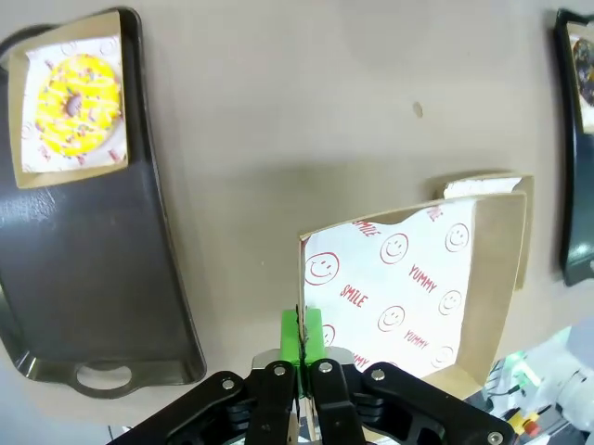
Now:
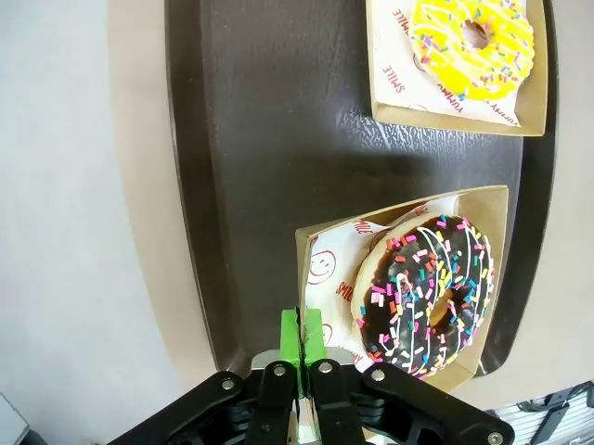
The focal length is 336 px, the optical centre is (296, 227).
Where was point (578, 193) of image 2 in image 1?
[235, 203]
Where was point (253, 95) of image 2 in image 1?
out of view
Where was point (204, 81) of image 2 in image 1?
out of view
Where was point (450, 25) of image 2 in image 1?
[49, 110]
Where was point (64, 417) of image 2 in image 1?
out of view
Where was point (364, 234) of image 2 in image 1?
moved
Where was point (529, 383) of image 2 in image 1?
hidden
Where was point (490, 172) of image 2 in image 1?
[126, 204]
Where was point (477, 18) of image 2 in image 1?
[71, 94]
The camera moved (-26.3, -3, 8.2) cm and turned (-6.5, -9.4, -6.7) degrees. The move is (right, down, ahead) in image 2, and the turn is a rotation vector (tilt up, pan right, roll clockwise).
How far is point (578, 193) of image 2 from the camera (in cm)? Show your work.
Same point in image 1: (235, 203)
Lens distortion: too large to triangulate
Depth ≈ 23.2 cm
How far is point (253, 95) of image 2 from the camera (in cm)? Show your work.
Same point in image 1: out of view, so can't triangulate
Depth ≈ 23.1 cm
